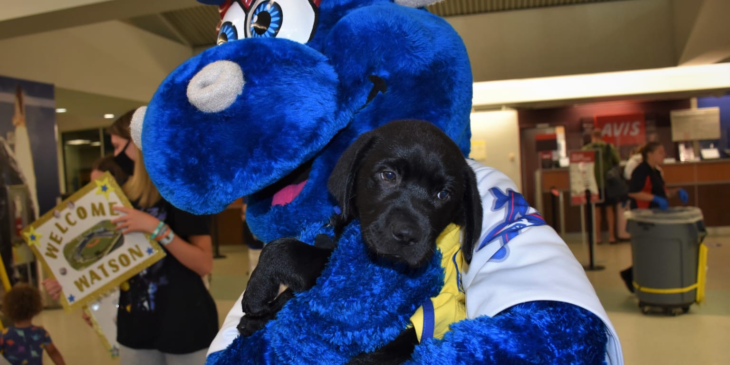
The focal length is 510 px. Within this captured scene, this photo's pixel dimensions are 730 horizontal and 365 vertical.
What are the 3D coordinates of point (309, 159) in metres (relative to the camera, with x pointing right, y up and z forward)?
(-0.11, 0.04, 0.99)

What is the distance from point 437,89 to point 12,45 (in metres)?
7.32

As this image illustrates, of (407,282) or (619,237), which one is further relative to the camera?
(619,237)

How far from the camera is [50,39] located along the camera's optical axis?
6.99m

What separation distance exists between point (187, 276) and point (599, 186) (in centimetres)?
648

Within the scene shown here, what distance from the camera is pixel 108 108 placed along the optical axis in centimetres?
936

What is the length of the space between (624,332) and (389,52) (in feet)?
15.5

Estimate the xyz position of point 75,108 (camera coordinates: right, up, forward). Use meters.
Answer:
(-5.25, 1.34, 9.23)

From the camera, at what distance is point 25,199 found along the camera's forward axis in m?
6.27

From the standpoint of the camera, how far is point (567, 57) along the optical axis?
880 centimetres

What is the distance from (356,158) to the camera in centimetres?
92

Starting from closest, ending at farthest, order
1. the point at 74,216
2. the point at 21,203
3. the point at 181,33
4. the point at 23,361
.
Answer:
1. the point at 74,216
2. the point at 23,361
3. the point at 21,203
4. the point at 181,33

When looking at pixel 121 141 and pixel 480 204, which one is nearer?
pixel 480 204

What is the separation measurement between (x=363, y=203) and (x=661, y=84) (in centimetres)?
818

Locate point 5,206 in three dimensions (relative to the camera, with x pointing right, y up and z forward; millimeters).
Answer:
(-4268, -291, 6043)

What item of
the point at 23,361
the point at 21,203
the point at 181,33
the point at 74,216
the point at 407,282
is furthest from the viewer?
the point at 181,33

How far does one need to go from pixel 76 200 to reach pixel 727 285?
689cm

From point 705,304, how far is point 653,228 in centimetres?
115

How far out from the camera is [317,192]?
39.6 inches

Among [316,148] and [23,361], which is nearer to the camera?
[316,148]

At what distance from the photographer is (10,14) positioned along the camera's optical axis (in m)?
4.48

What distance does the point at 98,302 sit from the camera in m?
2.57

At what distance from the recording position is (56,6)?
4.34 m
